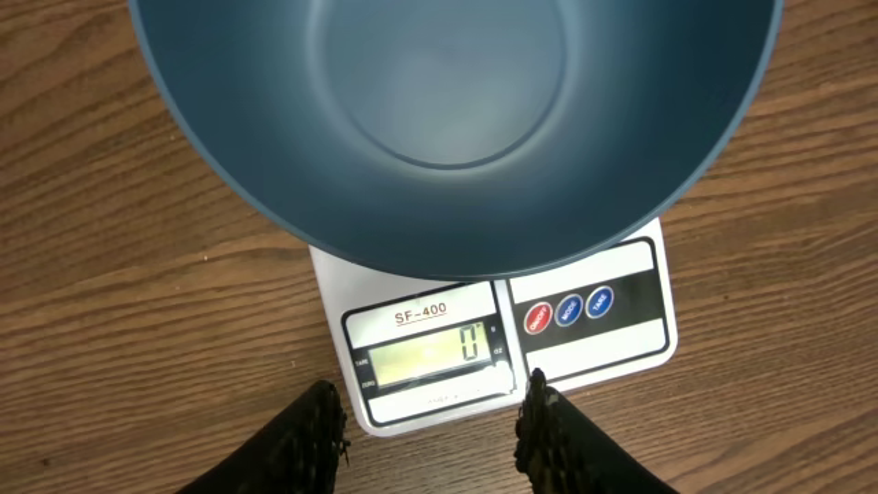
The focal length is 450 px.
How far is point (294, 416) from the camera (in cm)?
7.5
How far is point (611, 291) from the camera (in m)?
0.199
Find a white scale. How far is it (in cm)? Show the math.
Position in the image: (443, 342)
Edge pixels: (335, 344), (670, 293)
Size in the image = sqrt((670 - 335)^2 + (344 - 293)^2) = 339 px
Physical size ≈ 15.2 cm
Distance from the camera = focal length * physical size / size in the image = 450 * 15.2 / 339 = 20.2 cm
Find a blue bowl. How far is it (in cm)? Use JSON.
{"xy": [461, 136], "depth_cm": 18.2}
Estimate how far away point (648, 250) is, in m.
0.198
